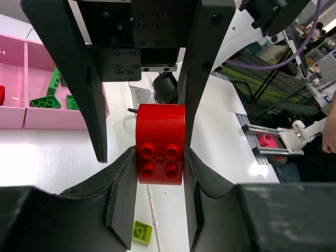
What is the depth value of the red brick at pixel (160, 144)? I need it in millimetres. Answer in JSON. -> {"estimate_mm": 135}
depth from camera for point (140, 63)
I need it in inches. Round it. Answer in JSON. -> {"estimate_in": 8}
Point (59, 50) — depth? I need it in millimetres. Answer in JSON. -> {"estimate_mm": 123}
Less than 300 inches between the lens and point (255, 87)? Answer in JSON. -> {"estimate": true}
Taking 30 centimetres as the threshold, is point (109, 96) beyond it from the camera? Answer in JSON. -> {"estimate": true}
